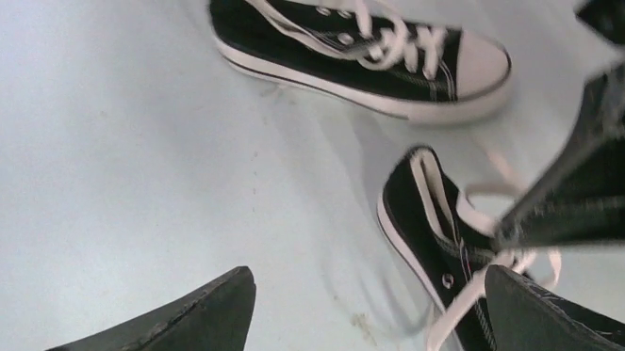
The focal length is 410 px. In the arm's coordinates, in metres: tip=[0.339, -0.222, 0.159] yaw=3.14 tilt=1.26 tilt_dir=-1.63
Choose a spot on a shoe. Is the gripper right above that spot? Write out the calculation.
Shoe: pixel (418, 71)
Where the gripper would land: (331, 326)
Offset right in the image ≈ 0.061 m
Offset up in the image ≈ 0.199 m
Image right, in the arm's axes = (cos(yaw), sin(yaw)) = (cos(3.14), sin(3.14)) = (-1.000, 0.002)
Image up, in the arm's axes = (-sin(yaw), cos(yaw)) = (-0.002, -1.000)
Move = offset right · image right + offset up · image up = 0.061 · (-1.000, 0.002) + 0.199 · (-0.002, -1.000) = (-0.061, -0.199) m
Goal = tip + move = (0.339, -0.222) + (-0.061, -0.199) = (0.278, -0.421) m
Distance to move = √((-0.061)² + (-0.199)²) = 0.208 m
Lined up (within 0.02 m)? 0.208 ≥ 0.02, so no
